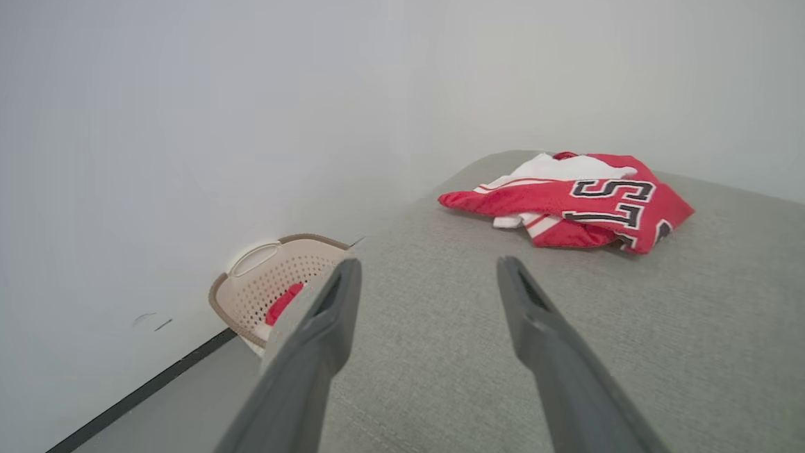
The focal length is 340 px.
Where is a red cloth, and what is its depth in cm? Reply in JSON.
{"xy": [628, 209], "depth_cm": 29.7}
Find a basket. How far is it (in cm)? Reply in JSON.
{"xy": [249, 287], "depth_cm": 70.4}
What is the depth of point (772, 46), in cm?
45.3
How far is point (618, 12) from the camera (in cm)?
53.7
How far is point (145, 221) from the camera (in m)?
0.548
